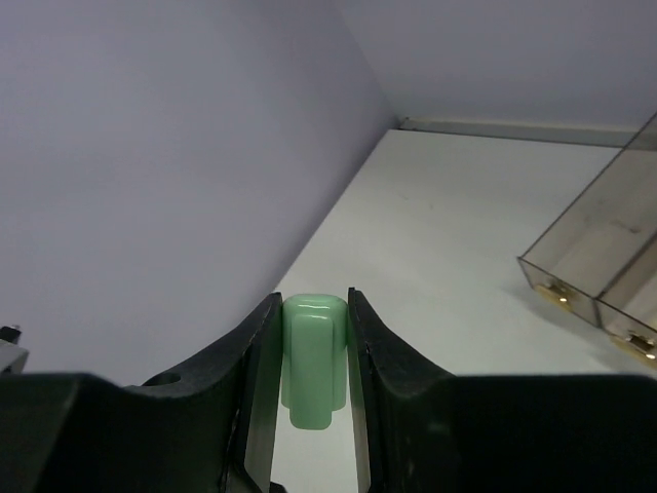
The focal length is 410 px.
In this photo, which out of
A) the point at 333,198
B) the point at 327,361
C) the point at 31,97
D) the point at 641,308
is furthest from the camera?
the point at 333,198

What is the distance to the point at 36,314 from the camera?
0.493 m

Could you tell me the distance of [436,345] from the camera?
46.7 centimetres

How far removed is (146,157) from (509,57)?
0.482m

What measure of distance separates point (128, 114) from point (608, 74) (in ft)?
1.847

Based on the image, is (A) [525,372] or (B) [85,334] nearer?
(A) [525,372]

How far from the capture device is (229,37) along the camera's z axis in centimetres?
54.4

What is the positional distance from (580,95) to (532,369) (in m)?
0.340

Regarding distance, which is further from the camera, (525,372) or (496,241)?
(496,241)

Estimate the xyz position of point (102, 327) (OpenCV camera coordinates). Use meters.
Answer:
(-0.309, 0.105, 0.544)

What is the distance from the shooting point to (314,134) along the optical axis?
0.669 m

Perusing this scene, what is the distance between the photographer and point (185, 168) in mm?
556

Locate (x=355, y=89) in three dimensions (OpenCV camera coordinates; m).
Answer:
(0.043, -0.274, 0.695)

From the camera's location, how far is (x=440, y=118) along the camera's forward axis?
69.2 centimetres

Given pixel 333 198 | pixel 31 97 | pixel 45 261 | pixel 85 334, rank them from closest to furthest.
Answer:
pixel 31 97
pixel 45 261
pixel 85 334
pixel 333 198

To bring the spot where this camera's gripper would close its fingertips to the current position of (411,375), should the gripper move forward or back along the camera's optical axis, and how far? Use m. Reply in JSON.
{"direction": "back", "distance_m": 0.073}

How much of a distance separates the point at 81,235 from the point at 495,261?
0.509 meters

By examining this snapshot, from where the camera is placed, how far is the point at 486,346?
0.436 metres

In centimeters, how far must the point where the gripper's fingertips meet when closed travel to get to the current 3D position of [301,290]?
49.3

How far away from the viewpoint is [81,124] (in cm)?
46.9

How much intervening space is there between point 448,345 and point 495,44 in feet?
1.236

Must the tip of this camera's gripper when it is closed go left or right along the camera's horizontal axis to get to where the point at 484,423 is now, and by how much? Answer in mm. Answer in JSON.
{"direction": "right", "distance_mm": 17}

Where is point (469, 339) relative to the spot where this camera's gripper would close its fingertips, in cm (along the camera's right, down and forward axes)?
(16.0, 8.1, 30.1)

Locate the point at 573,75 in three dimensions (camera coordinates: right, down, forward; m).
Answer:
(0.288, -0.206, 0.476)

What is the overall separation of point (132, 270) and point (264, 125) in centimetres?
28.1

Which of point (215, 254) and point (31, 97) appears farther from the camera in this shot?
point (215, 254)

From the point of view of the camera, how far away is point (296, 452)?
488 mm
